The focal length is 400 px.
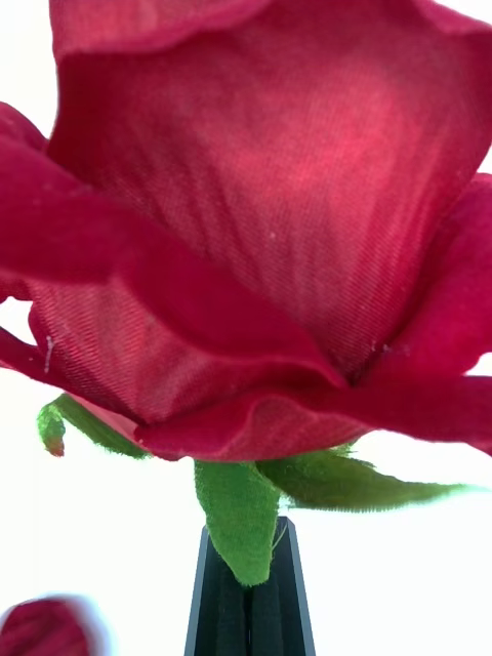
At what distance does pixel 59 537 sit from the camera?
11.29 inches

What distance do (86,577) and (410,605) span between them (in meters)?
0.22

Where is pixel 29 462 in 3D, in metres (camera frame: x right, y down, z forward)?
(-0.151, 0.095, 0.285)

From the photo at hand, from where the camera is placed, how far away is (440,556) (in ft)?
0.83

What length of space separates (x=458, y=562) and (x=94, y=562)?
0.24 m

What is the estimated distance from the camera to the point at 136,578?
0.923ft

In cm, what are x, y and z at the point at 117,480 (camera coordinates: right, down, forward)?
(-8.5, 10.4, 27.7)

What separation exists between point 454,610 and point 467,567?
0.03 m

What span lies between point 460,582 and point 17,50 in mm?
446

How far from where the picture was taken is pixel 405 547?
0.836ft

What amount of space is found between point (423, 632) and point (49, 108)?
419 millimetres

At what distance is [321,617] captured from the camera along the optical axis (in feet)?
0.87

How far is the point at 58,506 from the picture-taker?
0.934 ft

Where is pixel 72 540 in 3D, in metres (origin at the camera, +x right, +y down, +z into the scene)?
(-0.120, 0.151, 0.285)

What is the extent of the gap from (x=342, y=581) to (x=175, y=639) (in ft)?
0.41

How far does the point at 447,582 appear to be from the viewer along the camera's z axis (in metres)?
0.25

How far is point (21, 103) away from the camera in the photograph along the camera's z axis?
0.26 metres

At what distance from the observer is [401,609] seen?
259mm
